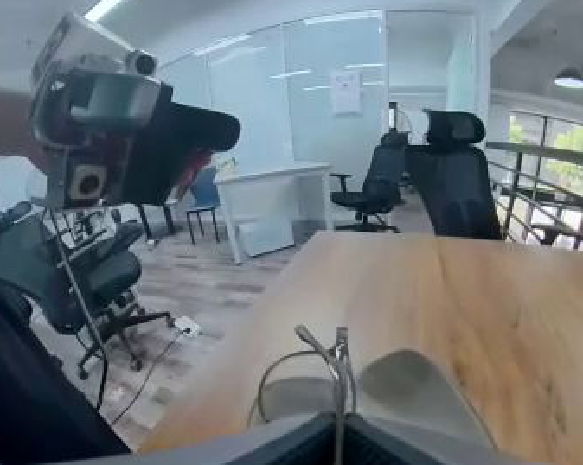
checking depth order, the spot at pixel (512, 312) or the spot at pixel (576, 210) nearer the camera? the spot at pixel (512, 312)
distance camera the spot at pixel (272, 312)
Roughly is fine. approx. 0.3 m
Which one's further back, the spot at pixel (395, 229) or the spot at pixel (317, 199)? the spot at pixel (317, 199)
